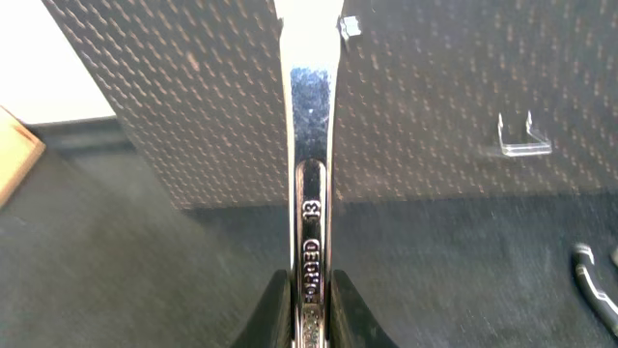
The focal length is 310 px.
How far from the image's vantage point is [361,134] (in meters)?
0.364

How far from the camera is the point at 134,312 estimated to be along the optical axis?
407 millimetres

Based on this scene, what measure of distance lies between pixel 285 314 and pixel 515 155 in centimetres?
37.5

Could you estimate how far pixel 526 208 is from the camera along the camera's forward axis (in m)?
0.389

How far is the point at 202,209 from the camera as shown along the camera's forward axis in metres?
0.492

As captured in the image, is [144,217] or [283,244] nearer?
[283,244]

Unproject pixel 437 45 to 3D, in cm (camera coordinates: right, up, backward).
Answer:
(12.5, 11.9, -28.7)

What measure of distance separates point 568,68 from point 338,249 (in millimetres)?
303

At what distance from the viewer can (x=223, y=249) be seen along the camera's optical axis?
439 mm

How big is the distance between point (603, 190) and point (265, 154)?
1.371 ft

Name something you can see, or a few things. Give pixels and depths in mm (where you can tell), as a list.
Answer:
- wrench (311,145)
- small hook (350,27): 285 mm
- clear bracket (523,135)

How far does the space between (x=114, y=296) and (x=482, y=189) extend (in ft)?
1.686

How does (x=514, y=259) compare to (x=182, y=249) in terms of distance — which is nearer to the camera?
(x=514, y=259)

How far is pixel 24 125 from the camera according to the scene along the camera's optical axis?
28.74 inches

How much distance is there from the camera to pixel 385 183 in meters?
0.414

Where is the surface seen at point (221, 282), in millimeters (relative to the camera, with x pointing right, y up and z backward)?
(-105, -141, -409)

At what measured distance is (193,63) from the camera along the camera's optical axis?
1.079ft

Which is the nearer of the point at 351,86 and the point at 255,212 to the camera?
the point at 351,86
